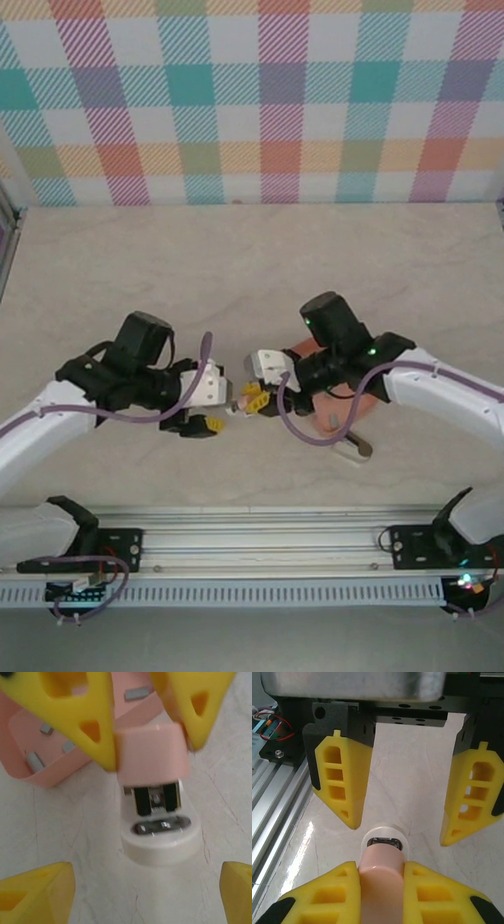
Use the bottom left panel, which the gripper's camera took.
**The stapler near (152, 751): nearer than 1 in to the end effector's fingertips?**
no

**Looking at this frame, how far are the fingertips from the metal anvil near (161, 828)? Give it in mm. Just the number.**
26

